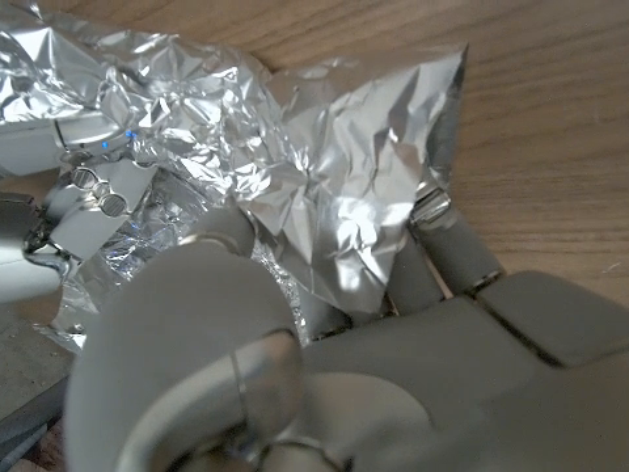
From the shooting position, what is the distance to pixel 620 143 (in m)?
0.118

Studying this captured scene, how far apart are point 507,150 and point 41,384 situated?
99.3cm

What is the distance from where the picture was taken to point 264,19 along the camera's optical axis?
150 millimetres

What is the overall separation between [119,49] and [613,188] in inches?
9.66

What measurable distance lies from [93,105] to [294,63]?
10.9 centimetres

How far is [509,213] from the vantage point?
0.150 meters

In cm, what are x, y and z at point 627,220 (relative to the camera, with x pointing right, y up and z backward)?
(14.6, 0.6, -13.0)

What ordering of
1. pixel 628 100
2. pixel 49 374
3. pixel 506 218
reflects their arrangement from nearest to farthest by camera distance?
pixel 628 100 → pixel 506 218 → pixel 49 374

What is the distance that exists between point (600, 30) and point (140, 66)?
0.654 ft

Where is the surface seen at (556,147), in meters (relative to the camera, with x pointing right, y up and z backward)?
(0.108, 0.036, -0.127)

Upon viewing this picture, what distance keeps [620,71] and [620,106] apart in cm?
1.3

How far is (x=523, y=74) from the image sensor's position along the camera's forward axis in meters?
0.119

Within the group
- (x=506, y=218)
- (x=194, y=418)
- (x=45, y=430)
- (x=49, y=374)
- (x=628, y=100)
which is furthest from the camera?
(x=49, y=374)

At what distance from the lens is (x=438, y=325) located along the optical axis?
0.211ft

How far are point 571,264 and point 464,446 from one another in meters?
0.154

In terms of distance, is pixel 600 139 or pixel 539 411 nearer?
pixel 539 411

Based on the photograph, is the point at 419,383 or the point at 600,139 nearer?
the point at 419,383

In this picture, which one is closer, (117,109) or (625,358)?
(625,358)

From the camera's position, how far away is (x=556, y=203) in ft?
0.455

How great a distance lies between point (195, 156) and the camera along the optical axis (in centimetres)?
15.6

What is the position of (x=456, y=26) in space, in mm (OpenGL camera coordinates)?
(59, 80, -121)

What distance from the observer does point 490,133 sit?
13.4 cm

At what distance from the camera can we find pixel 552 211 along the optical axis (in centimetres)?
14.2
